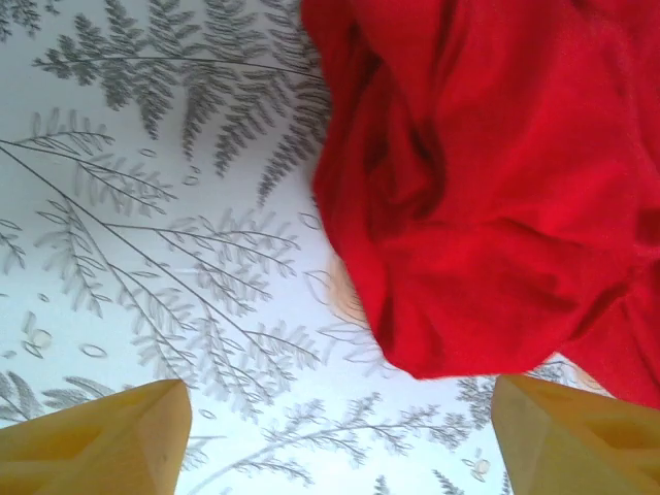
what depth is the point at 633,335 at About 20.8 cm.
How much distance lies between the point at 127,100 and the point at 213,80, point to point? About 3.0 cm.
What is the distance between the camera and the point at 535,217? About 15.7 cm.
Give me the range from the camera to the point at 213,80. About 14.3 cm.
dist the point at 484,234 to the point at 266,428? About 11.6 cm.
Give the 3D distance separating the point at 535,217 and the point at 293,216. About 9.5 cm.
